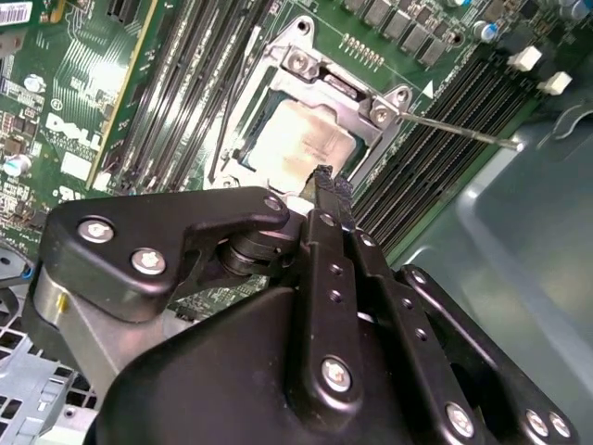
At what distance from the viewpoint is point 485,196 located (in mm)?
194

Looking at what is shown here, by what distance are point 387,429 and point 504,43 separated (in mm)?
157

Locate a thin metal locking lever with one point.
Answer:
[461,131]

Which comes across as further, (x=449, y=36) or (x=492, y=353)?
(x=449, y=36)

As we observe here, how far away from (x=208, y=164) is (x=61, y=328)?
125 millimetres

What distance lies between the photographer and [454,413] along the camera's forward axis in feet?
0.212

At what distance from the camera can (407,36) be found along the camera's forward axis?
0.156 metres

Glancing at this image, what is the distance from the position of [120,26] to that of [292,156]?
0.304 feet

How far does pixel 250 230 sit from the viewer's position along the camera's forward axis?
0.105m

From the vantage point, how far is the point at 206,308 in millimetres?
246

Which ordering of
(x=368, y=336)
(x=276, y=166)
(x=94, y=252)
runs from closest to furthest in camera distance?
(x=94, y=252) → (x=368, y=336) → (x=276, y=166)

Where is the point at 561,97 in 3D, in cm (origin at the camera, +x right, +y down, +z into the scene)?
(12.6, -5.8, 17.2)

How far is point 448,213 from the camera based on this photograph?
20.7cm

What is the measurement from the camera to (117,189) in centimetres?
17.8

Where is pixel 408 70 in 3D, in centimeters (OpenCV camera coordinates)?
(5.2, -6.9, 16.9)

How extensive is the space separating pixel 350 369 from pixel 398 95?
0.146 m

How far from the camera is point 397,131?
7.21 inches

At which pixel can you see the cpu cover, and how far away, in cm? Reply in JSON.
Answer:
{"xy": [365, 104], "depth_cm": 17.4}

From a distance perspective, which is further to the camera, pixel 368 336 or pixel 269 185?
pixel 269 185
